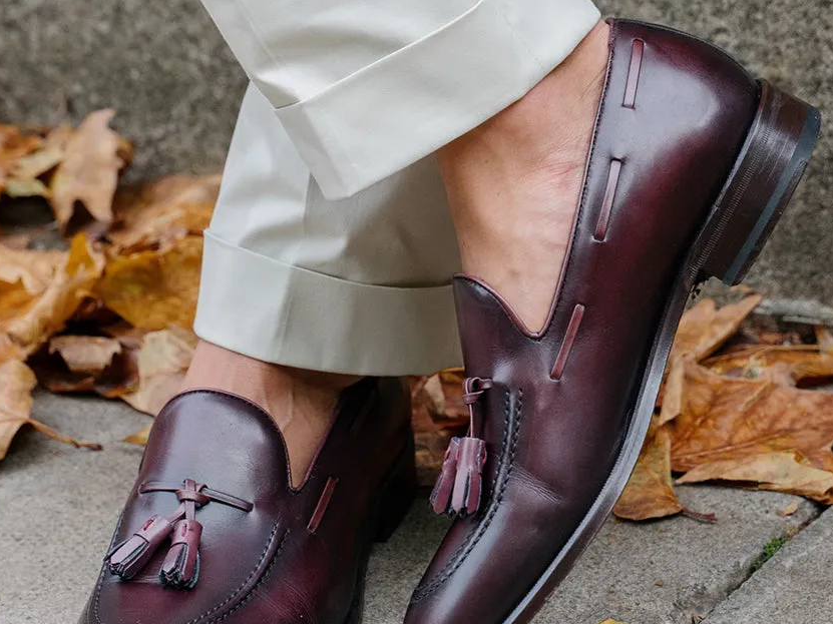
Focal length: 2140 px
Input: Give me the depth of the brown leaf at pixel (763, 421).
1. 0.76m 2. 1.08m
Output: 2.
